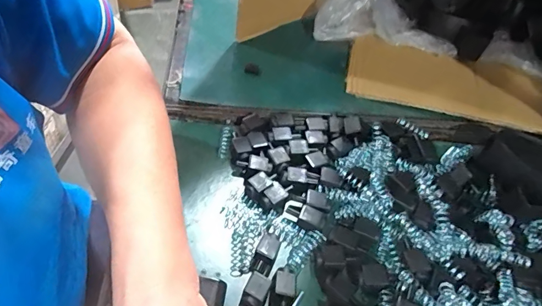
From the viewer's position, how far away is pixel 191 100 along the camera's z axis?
18.11 inches

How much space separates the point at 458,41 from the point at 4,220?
0.59 m

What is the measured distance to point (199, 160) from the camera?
1.379 feet

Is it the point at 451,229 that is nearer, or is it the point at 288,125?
the point at 451,229

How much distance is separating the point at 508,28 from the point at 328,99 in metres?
0.29

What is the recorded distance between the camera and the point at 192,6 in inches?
23.65

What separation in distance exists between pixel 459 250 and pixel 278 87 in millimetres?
272

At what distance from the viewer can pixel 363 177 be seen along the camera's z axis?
16.35 inches

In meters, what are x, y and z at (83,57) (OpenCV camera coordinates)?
(-0.142, -0.073, 0.281)

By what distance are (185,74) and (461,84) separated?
366 mm

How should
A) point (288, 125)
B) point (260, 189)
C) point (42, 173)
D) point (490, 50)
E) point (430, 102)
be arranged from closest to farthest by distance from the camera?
point (42, 173) → point (260, 189) → point (288, 125) → point (430, 102) → point (490, 50)

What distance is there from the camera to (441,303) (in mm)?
352

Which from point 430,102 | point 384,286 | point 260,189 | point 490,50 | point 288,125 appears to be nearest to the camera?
point 384,286

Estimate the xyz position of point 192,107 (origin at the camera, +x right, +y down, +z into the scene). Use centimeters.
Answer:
(-9.4, -5.4, 45.7)

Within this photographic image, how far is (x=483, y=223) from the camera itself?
406 millimetres

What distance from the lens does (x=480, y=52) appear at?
57.7 cm

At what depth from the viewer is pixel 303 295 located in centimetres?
35.2

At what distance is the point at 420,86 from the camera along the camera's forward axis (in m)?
0.56

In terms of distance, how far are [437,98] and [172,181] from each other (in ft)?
1.27

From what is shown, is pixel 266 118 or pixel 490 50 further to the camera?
pixel 490 50

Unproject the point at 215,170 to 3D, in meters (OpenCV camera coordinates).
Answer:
(-0.061, 0.019, 0.417)

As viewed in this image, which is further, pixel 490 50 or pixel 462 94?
pixel 490 50
